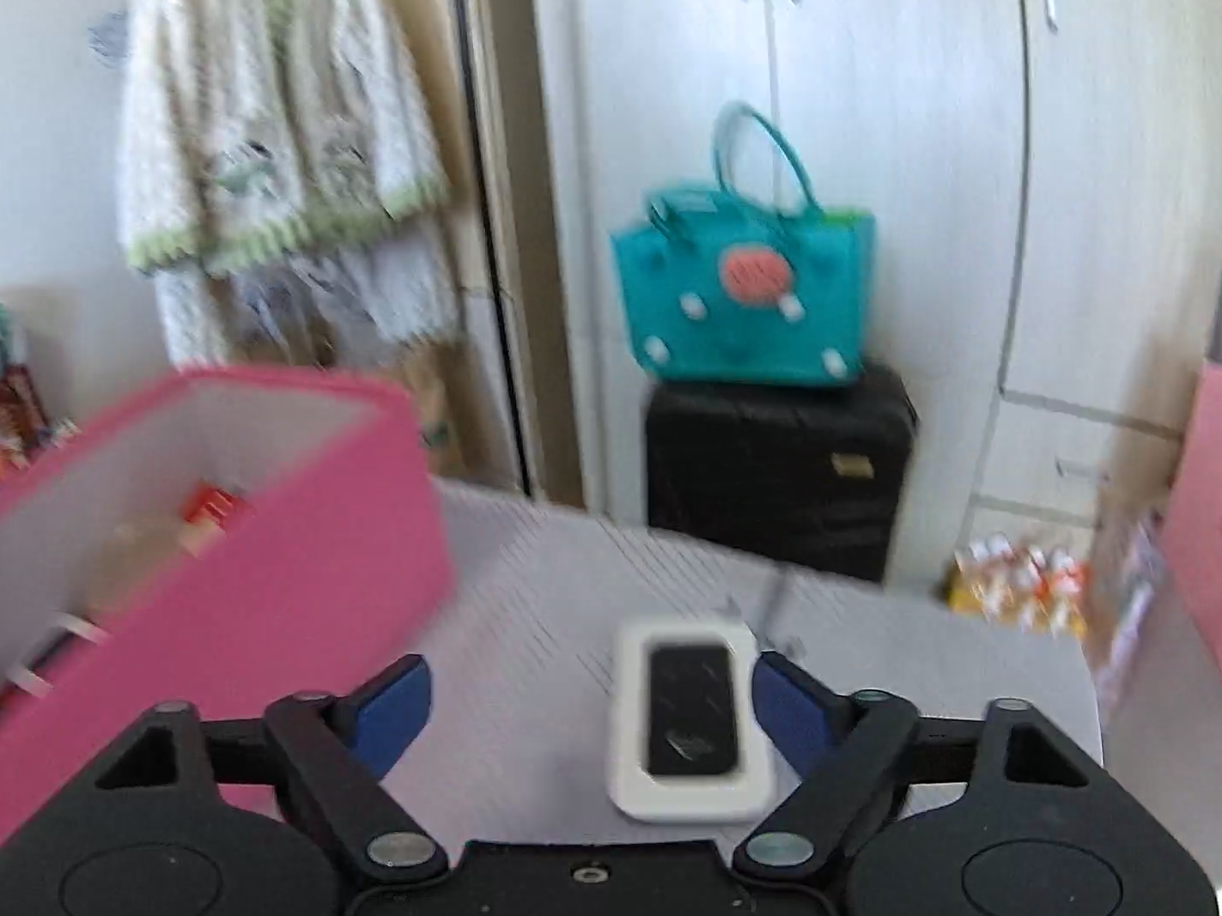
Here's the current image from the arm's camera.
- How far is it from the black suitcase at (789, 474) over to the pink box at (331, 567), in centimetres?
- ~65.5 cm
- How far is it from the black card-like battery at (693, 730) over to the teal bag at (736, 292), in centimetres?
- ~60.4 cm
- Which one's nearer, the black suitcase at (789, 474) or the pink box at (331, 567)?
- The pink box
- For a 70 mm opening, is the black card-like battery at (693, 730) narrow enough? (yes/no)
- Yes
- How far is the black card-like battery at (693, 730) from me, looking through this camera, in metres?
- ~0.227 m
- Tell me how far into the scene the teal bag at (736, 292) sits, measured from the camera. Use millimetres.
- ~703 mm
